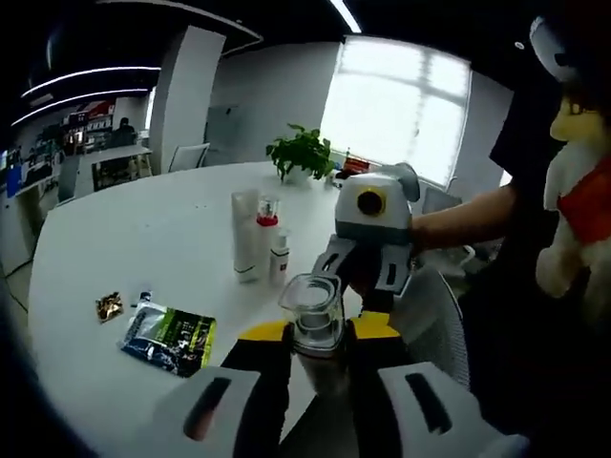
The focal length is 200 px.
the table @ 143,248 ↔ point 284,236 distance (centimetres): 38.0
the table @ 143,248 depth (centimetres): 38.1
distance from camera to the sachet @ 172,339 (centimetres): 22.4
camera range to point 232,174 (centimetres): 111.3
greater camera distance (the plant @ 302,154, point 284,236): plant @ 302,154
